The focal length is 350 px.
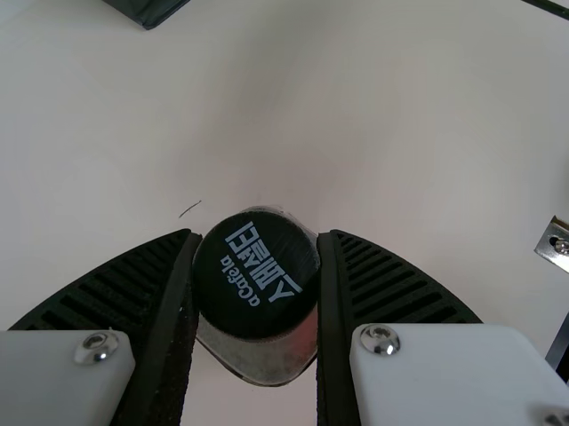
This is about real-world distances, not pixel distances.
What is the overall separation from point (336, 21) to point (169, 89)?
0.190 metres

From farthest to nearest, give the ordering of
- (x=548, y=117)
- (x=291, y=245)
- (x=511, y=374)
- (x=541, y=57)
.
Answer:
(x=541, y=57)
(x=548, y=117)
(x=291, y=245)
(x=511, y=374)

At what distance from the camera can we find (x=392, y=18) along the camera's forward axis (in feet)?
1.207

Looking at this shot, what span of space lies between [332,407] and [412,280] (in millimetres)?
43

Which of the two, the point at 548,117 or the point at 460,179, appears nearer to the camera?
the point at 460,179

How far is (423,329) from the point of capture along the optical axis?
71 millimetres

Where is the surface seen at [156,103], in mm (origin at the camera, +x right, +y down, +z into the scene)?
(-123, -101, 334)

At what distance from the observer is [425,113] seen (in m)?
0.323

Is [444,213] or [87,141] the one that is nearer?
[444,213]

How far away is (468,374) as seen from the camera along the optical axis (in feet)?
0.201

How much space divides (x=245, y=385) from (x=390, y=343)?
205 mm

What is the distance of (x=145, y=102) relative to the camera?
1.097 ft

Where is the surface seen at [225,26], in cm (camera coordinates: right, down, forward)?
(-6.3, -19.5, 37.0)

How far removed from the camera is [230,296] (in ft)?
0.336

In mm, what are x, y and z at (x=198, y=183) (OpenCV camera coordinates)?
(-74, -21, 301)

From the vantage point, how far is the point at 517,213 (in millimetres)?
286

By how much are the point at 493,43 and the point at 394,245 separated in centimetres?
24.6

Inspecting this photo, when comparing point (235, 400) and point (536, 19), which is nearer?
point (235, 400)

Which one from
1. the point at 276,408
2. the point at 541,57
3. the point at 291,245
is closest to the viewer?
the point at 291,245

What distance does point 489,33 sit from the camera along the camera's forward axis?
0.357 meters

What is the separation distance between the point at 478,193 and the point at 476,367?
0.879 feet

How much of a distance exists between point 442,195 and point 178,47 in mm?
298

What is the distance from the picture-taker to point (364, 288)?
92 millimetres
